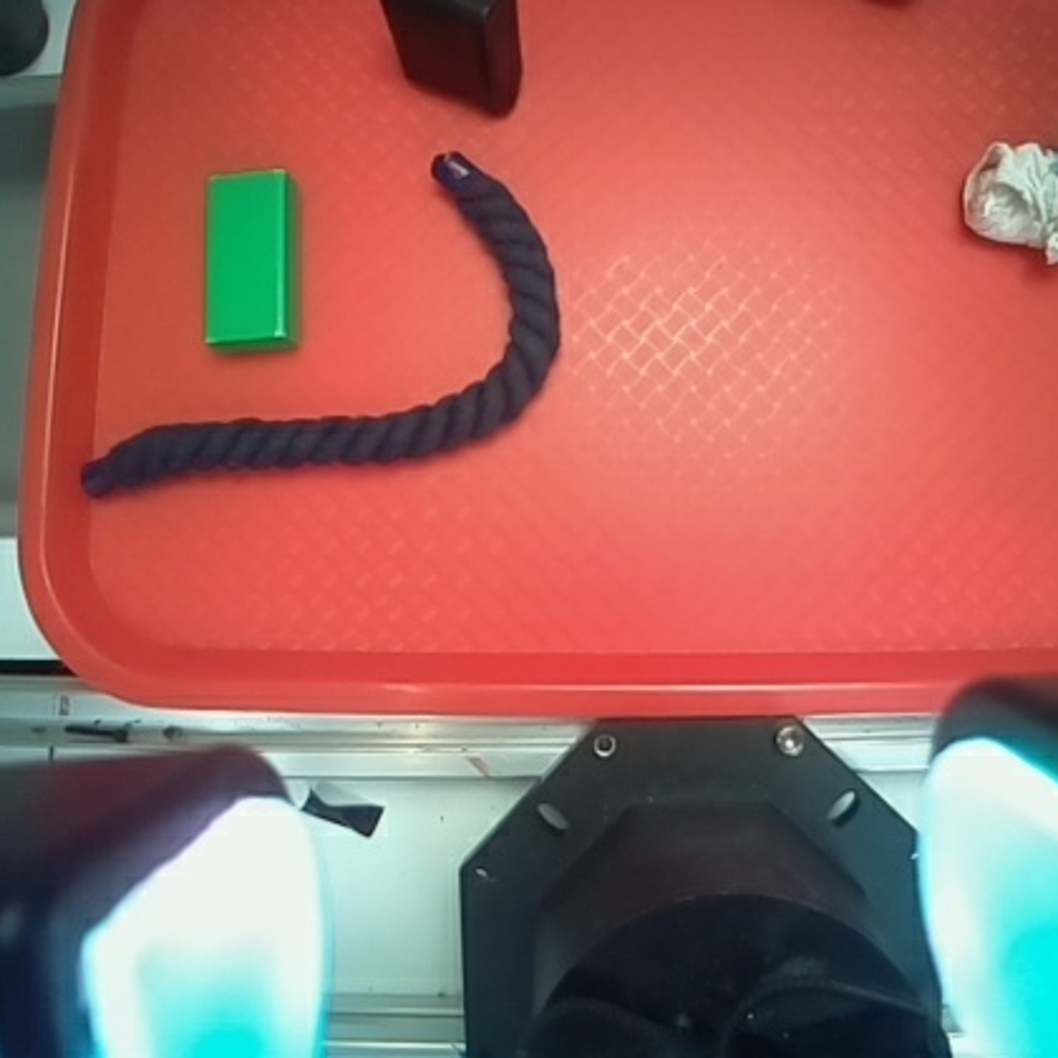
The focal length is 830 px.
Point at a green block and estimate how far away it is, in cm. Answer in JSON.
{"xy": [250, 258], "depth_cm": 28.2}
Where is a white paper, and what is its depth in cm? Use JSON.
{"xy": [1026, 197], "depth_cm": 28.2}
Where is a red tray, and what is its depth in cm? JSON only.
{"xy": [620, 668], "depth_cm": 27.4}
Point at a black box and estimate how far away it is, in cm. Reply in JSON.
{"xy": [452, 21], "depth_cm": 26.4}
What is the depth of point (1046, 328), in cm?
29.8
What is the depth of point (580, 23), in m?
0.306
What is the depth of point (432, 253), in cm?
29.4
